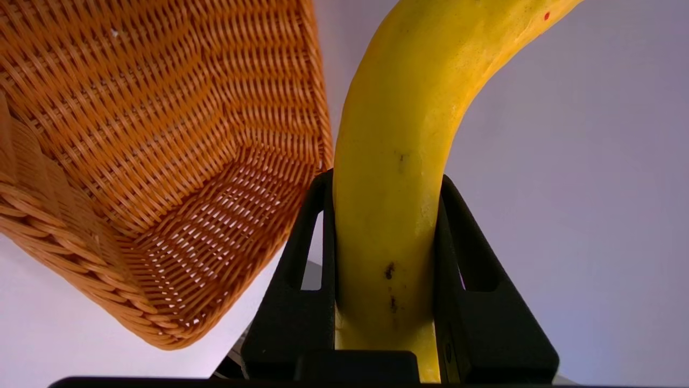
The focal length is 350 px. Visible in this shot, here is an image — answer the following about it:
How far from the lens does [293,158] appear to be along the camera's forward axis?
11.90 inches

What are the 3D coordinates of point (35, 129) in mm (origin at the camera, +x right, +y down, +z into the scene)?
(-164, -35, 182)

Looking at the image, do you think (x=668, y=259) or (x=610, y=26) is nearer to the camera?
(x=610, y=26)

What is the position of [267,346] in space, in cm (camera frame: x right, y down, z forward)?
(-1.6, 2.9, 6.7)

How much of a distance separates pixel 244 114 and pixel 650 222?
1.400 feet

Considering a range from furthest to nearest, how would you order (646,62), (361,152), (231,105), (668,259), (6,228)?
1. (668,259)
2. (646,62)
3. (231,105)
4. (6,228)
5. (361,152)

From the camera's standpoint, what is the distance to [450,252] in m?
0.087

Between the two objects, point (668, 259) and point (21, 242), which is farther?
point (668, 259)

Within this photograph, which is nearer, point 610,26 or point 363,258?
point 363,258

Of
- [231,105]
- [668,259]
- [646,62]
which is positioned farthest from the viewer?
[668,259]

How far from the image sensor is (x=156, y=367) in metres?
0.323

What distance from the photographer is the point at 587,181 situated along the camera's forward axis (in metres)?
0.378

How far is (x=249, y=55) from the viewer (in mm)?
256

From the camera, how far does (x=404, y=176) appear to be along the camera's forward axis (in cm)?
8.5

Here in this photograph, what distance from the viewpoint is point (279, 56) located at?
0.252m

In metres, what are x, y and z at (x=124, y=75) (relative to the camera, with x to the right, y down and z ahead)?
(-0.137, -0.074, 0.212)

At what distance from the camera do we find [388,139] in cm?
8.4

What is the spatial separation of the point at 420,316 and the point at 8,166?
15.7 centimetres

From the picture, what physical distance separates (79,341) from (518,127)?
1.443 ft

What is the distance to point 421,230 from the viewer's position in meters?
0.089

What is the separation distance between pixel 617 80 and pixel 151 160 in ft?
1.320

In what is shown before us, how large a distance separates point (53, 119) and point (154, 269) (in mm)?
106

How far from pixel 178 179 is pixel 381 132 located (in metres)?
0.229
